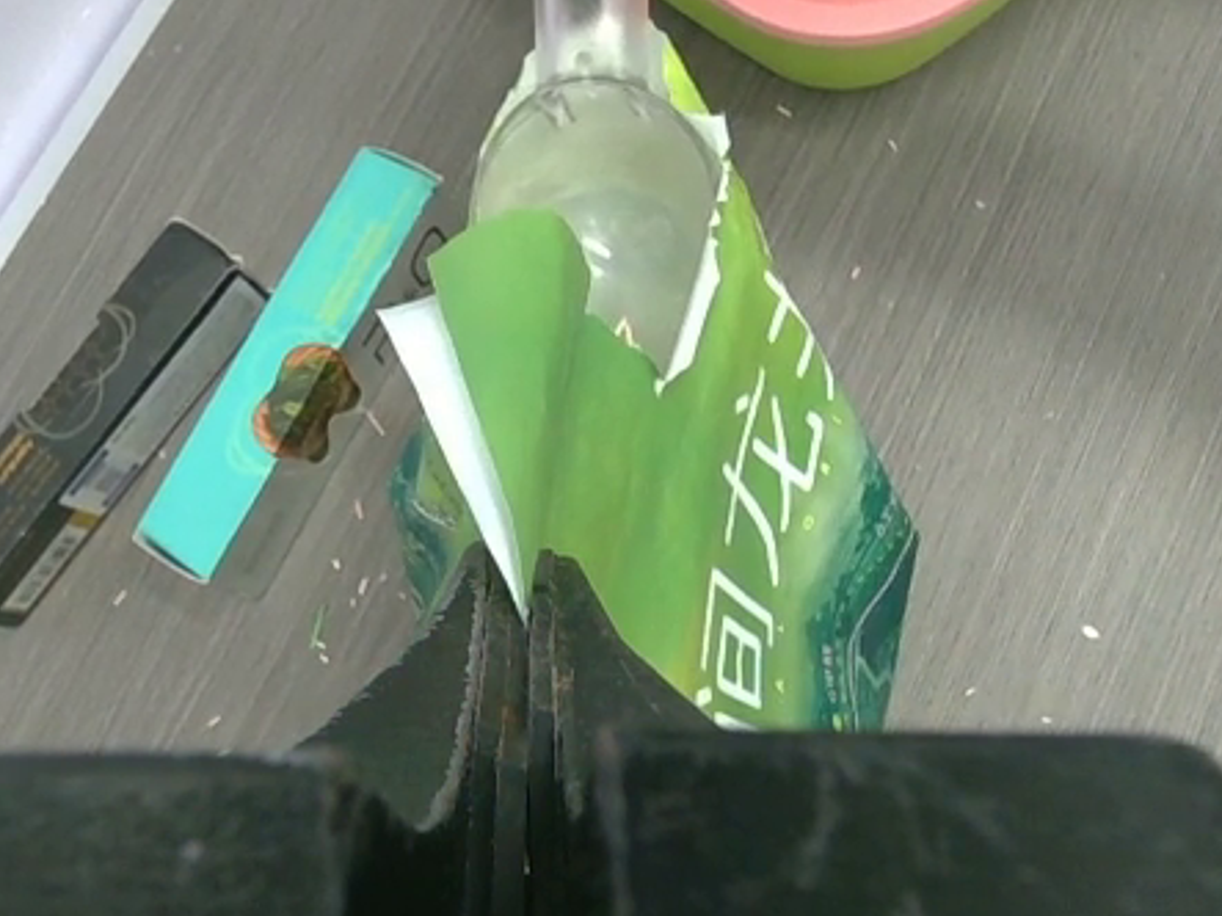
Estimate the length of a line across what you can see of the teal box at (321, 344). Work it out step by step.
Actual size ≈ 18.7 cm
Edges: (190, 578), (420, 169)
Size in the image = √((420 - 190)² + (578 - 169)²) = 469 px
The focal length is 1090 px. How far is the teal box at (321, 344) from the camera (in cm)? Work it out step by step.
Depth = focal length · actual size / size in the image = 1090 · 18.7 / 469 = 43.5 cm
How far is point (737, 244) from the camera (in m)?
0.23
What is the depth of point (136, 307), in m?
0.46
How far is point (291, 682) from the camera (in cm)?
44.5
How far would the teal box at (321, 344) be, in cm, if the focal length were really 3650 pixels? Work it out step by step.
Depth = focal length · actual size / size in the image = 3650 · 18.7 / 469 = 145.5 cm
